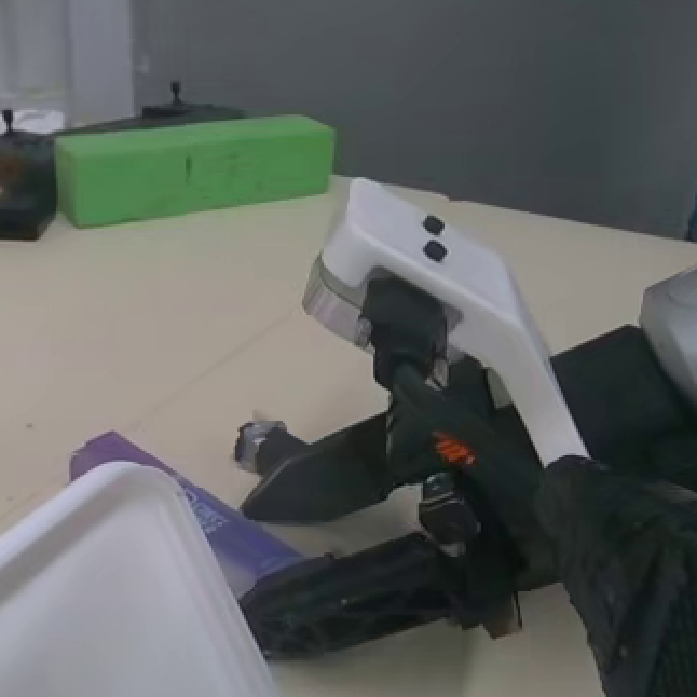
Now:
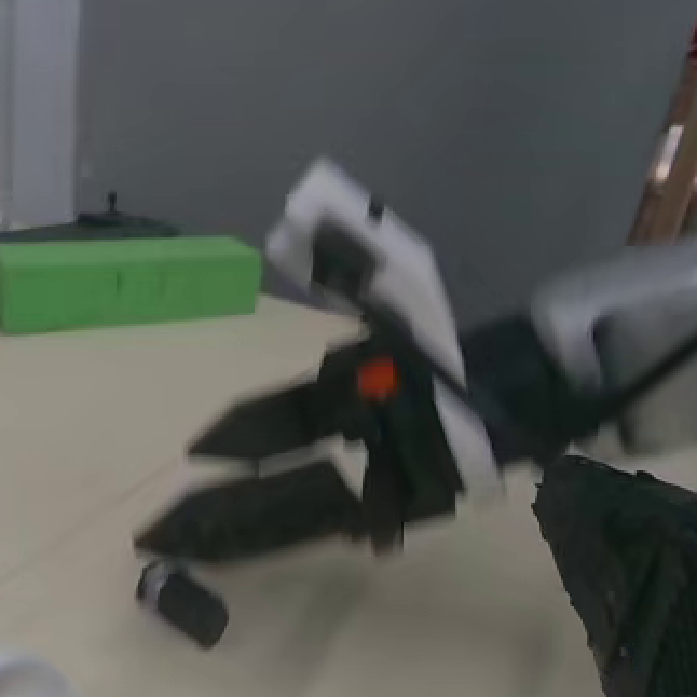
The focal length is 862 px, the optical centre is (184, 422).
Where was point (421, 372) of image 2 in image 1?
moved
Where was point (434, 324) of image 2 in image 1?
moved
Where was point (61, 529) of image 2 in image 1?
[149, 403]
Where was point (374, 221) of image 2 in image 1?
moved
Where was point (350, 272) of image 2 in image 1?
moved
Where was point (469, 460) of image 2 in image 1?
moved
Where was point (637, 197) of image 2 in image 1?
out of view
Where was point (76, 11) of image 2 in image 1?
out of view
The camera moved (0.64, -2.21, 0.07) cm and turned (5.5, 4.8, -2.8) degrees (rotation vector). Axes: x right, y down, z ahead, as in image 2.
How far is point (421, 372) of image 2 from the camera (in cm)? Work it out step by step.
Same point in image 1: it moved, so can't triangulate
Depth ≈ 24.7 cm
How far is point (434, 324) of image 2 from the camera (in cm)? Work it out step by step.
Same point in image 1: it moved, so can't triangulate
Depth ≈ 24.7 cm
